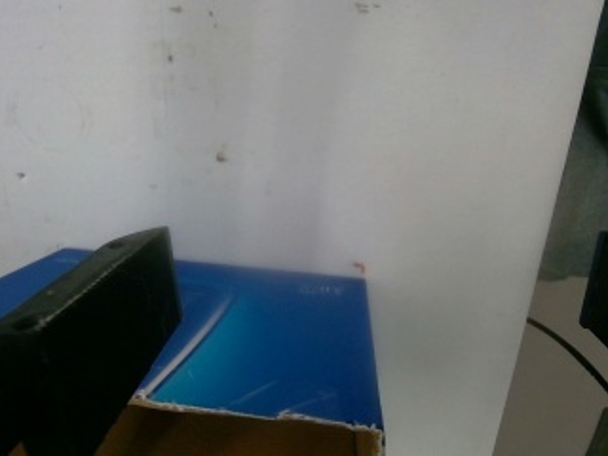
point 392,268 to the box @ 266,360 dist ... 5.7 inches
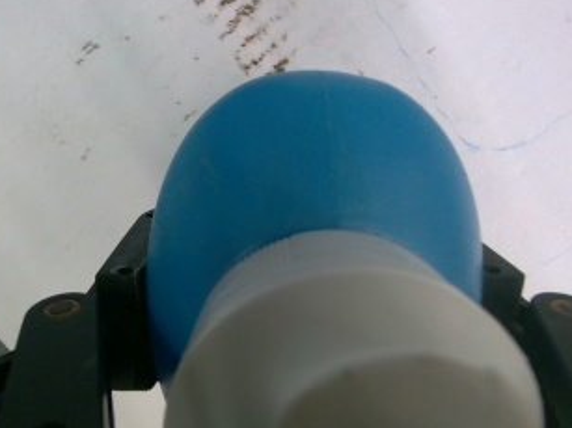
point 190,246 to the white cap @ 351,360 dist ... 1.8 inches
